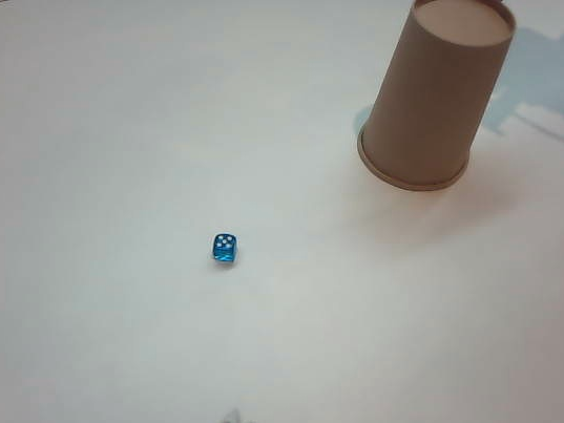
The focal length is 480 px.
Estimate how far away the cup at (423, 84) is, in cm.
26.1
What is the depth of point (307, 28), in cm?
38.7
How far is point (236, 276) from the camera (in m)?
0.26
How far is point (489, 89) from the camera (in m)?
0.26
